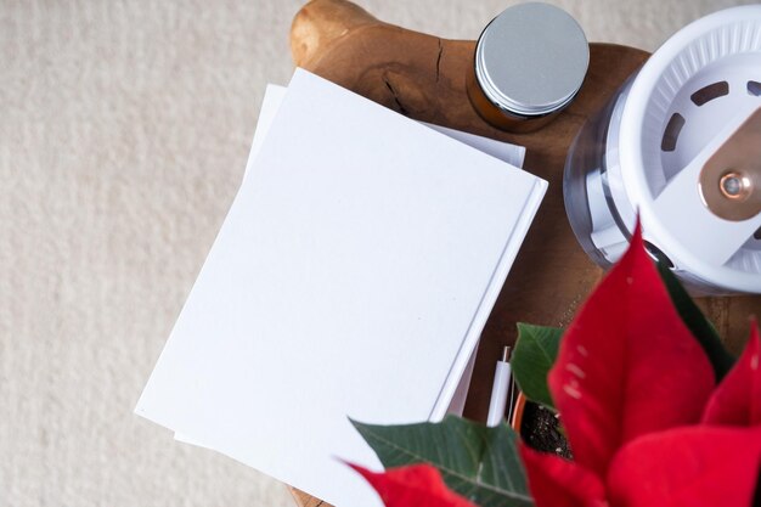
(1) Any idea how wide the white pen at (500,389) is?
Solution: Approx. 0.012 m.
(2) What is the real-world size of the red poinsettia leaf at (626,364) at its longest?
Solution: Approx. 0.099 m.
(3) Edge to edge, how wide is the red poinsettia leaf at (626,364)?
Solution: Approx. 0.061 m.
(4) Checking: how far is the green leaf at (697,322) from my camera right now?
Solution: Approx. 0.494 m.
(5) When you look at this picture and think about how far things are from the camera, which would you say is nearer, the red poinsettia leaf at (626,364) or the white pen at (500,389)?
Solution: The red poinsettia leaf.
